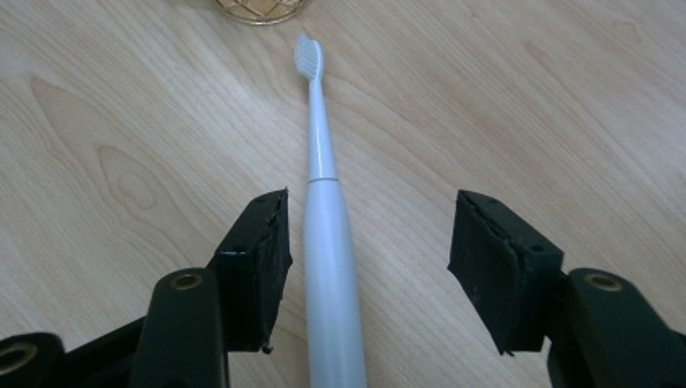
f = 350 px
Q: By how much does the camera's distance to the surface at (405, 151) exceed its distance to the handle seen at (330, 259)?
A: Roughly 3.4 centimetres
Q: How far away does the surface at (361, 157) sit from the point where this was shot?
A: Roughly 19.3 centimetres
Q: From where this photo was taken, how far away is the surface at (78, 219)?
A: Roughly 17.6 centimetres
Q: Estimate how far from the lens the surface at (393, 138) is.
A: Roughly 19.7 centimetres
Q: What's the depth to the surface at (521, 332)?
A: Roughly 7.1 centimetres
